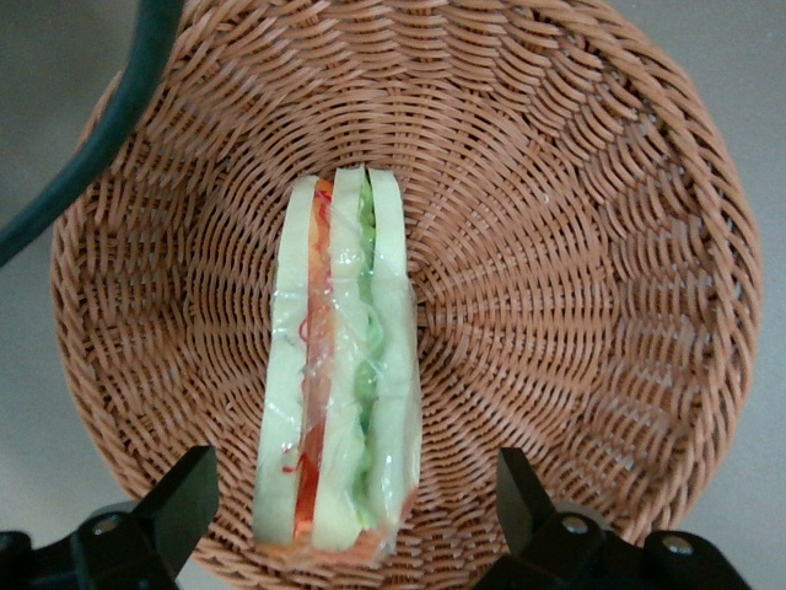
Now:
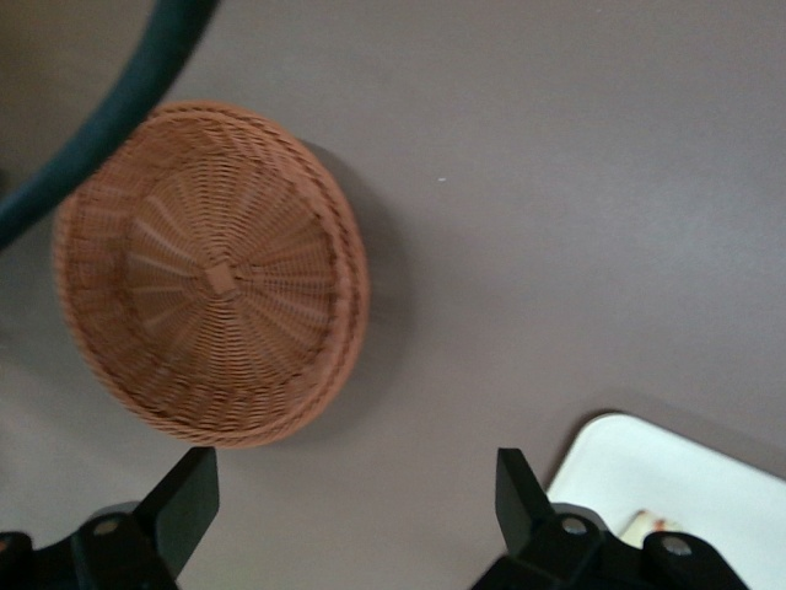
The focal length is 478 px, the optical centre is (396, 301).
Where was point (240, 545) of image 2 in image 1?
out of view
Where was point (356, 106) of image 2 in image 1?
[764, 114]
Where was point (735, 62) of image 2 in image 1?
out of view
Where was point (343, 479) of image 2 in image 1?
out of view
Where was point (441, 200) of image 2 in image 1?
out of view
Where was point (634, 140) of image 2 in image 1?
out of view
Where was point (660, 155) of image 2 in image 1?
out of view
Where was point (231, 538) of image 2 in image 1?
out of view
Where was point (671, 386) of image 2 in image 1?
out of view
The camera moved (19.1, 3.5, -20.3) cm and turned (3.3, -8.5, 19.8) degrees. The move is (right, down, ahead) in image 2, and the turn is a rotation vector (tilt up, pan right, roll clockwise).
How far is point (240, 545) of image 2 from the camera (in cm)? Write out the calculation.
In image 1: out of view, so can't triangulate
Depth ~ 51.2 cm
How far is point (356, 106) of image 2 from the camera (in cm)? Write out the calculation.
In image 1: (764, 114)
Lens distortion: small
With the camera's turn undone = (764, 114) rotated by (-3.3, 8.5, -19.8) degrees = (783, -12)
Parallax in x = 783 - 356 = 427 px
Pixels from centre = 783 - 396 = 387 px
Depth = (focal length * move right - pixels from centre * move ahead) / parallax = (478 * 19.1 - 387 * (-20.3)) / 427 = (9129.8 - (-7856.1)) / 427 = 16985.9 / 427 = 39.8 cm
